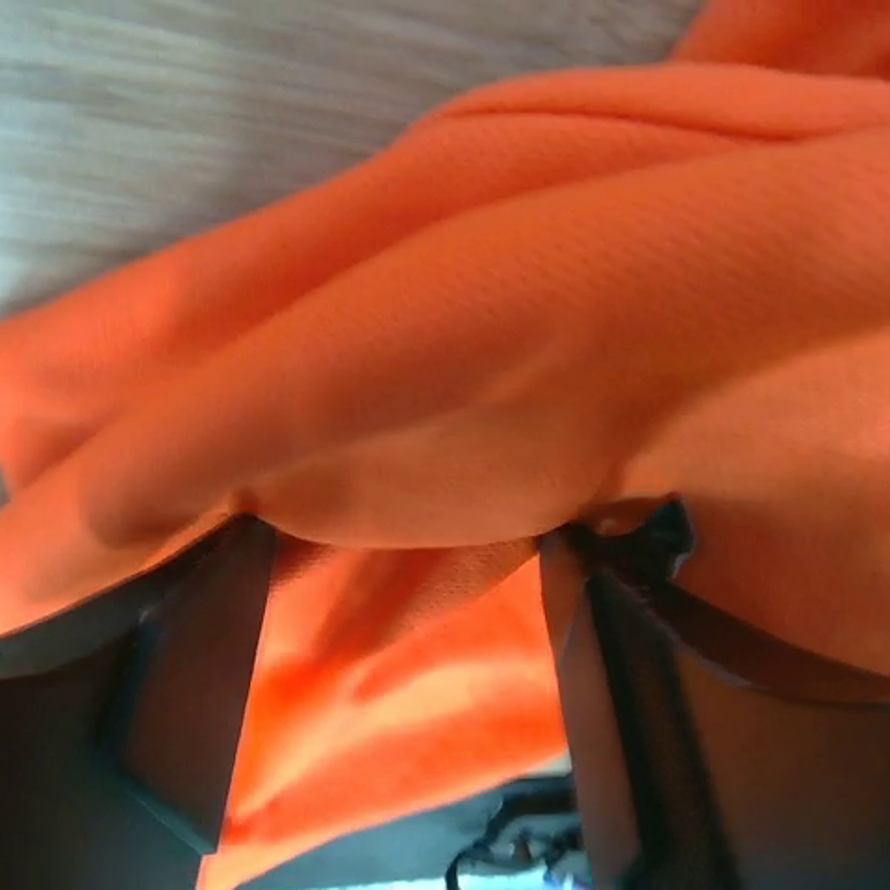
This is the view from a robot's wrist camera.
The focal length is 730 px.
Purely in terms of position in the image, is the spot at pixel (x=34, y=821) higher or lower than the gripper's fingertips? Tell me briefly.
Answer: In the image, the spot at pixel (x=34, y=821) appears lower than the gripper's fingertips.
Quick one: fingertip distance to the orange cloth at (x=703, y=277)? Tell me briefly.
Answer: roughly 8.1 centimetres
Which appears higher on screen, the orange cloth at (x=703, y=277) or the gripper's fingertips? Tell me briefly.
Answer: In the frame, the orange cloth at (x=703, y=277) appears higher than the gripper's fingertips.
